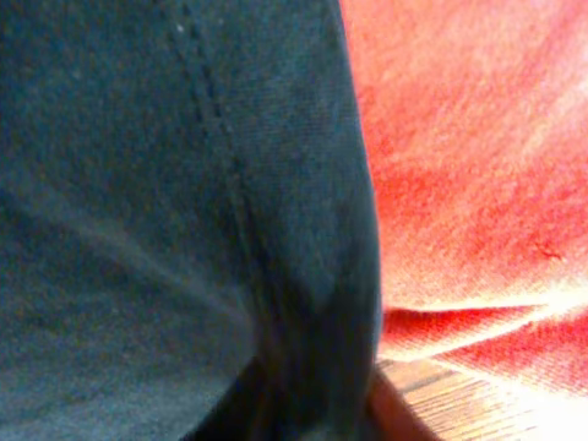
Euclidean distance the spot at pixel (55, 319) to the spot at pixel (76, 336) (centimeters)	0.6
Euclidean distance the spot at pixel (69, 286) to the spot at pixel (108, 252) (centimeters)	1.4
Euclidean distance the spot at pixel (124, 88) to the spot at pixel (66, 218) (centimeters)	3.3
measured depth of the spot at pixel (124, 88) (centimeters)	8.1
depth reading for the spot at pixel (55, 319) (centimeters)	9.9
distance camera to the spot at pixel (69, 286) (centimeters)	9.7
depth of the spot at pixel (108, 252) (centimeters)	9.4
